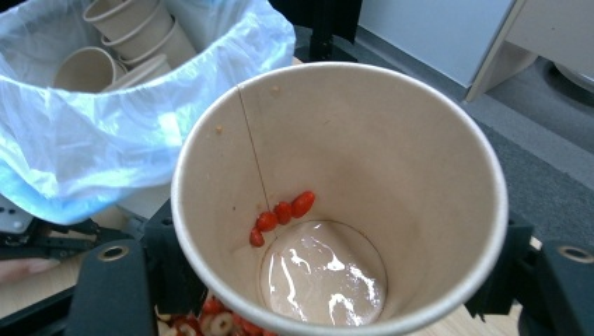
sensor-to-surface at 251,163 distance:
0.11 m
distance from the surface at 293,136 to the cup at 391,161:
0.04 m
viewer distance to the surface at 94,262:
0.06 m
depth to the cup at 391,161:
0.11 m
distant one of the surface at 360,56, the surface at 290,128:
the surface at 360,56
the surface at 210,90 / the surface at 360,56 distance:
1.64 m
the surface at 475,171 camera range:
0.07 m
distance from the surface at 290,128 to the surface at 94,262:
0.07 m
